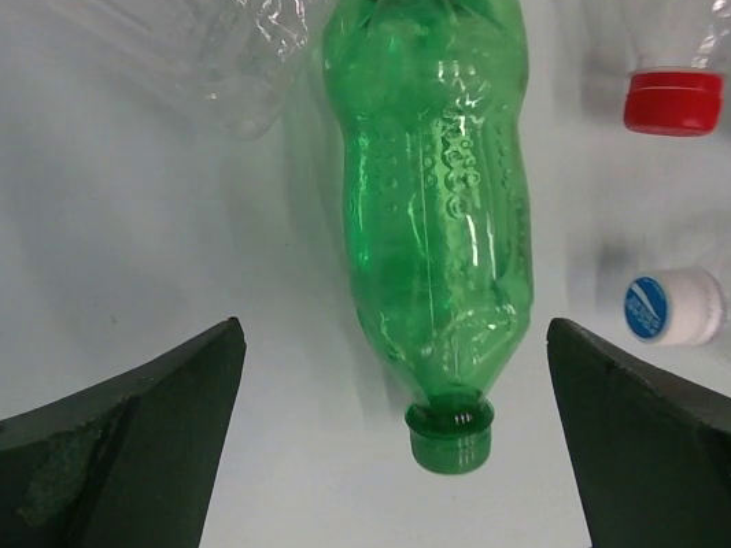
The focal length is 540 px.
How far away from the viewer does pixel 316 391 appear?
0.693 ft

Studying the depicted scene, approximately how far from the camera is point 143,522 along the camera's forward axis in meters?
0.10

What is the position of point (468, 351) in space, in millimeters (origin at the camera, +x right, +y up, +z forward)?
(33, -25, 171)

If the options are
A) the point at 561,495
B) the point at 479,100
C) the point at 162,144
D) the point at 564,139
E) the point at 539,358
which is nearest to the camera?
the point at 479,100

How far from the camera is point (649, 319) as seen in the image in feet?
0.66

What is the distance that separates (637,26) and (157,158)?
0.560ft

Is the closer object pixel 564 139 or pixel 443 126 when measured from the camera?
pixel 443 126

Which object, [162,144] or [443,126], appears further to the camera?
[162,144]

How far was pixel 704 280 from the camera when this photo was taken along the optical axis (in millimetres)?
195

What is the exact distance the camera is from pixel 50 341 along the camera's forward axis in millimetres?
185

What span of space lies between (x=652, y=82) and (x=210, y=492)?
186mm

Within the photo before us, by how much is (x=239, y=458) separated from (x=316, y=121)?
131 millimetres

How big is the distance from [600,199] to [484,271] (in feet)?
0.30

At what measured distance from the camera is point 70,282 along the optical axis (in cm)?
18.3

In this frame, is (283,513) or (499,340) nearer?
(499,340)

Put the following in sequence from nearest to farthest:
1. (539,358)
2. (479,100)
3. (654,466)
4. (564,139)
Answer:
(654,466)
(479,100)
(564,139)
(539,358)

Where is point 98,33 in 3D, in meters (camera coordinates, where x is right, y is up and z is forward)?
(-0.082, 0.074, 0.167)

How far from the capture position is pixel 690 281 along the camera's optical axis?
0.636ft

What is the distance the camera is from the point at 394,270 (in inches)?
6.55

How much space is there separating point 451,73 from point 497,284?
0.06 meters

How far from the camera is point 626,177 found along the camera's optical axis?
0.22 meters

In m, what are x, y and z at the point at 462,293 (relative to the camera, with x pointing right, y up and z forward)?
(0.030, -0.006, 0.164)

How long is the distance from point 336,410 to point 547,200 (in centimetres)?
12.1
